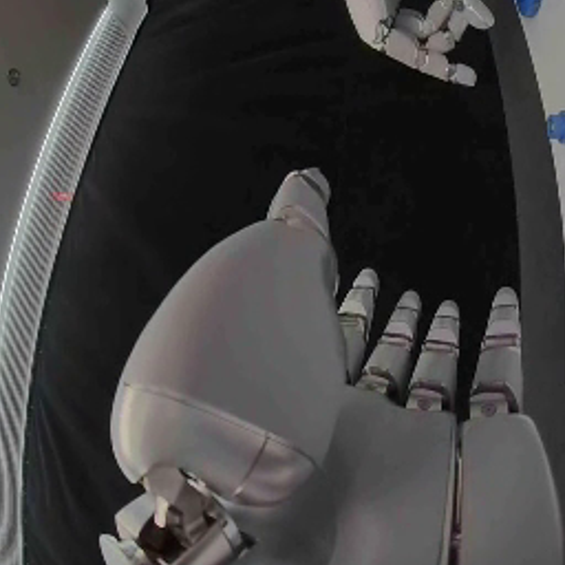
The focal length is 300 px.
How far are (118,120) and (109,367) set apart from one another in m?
0.810

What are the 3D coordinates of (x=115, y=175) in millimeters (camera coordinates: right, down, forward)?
(-644, -302, 1006)

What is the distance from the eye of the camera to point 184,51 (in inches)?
38.59

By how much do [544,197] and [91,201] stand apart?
1333mm

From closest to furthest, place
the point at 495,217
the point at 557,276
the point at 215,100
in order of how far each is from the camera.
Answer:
the point at 557,276 → the point at 495,217 → the point at 215,100

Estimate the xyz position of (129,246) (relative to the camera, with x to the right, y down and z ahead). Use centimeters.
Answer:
(-50.1, -7.8, 90.0)

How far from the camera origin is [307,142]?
0.692 m

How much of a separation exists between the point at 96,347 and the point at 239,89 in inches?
32.52

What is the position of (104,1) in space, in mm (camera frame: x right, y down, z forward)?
(-918, -1058, 1036)

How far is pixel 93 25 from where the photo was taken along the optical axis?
1.031m

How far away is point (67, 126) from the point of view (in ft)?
3.440

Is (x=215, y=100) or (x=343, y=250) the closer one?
(x=343, y=250)

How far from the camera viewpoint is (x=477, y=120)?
0.516 m

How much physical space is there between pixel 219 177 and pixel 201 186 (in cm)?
6.1

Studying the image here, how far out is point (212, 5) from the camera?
3.190ft

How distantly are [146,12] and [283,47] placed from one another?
1.031 metres

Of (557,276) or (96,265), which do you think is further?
(96,265)

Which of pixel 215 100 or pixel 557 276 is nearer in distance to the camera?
pixel 557 276

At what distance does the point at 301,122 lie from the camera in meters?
0.709

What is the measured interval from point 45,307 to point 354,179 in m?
1.311

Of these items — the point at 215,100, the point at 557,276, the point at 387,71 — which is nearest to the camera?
the point at 557,276

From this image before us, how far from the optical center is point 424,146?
1.850ft

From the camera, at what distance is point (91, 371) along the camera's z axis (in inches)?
35.21
